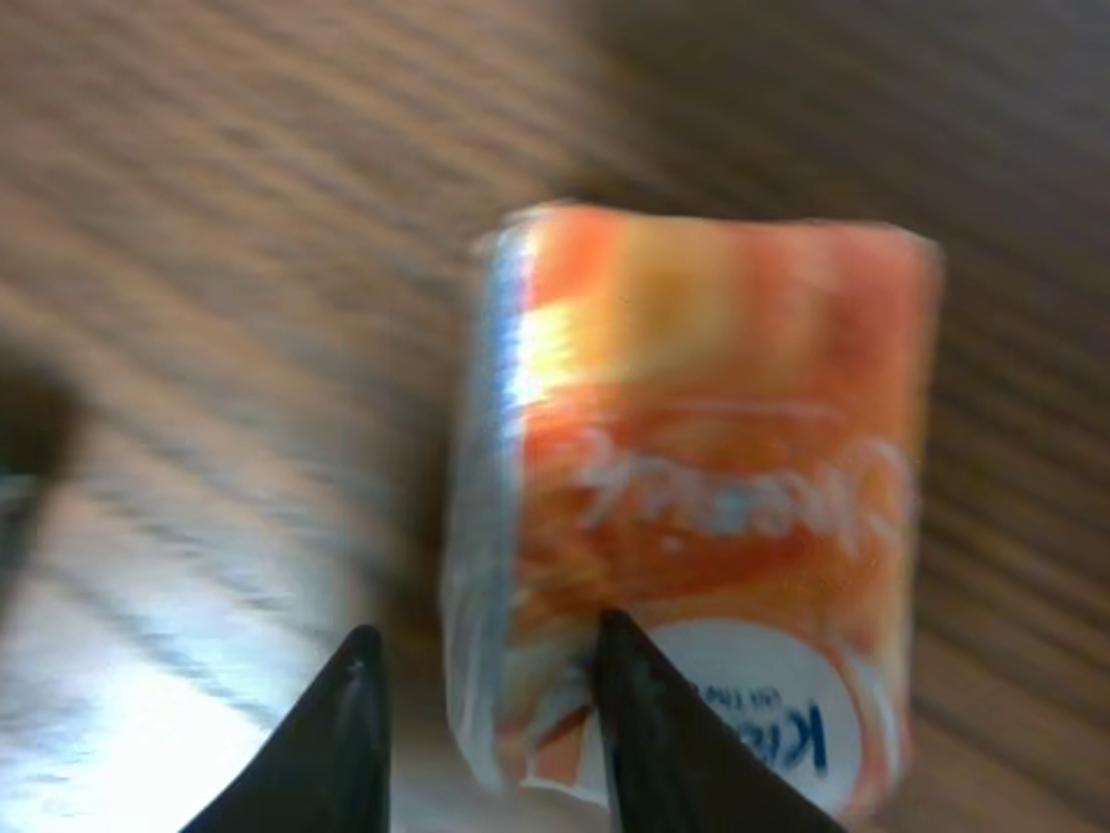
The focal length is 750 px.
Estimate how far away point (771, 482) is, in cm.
8.2
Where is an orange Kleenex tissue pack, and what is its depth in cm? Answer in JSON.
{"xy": [690, 443], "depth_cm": 8.2}
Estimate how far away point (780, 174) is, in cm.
11.6
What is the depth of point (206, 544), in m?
0.11
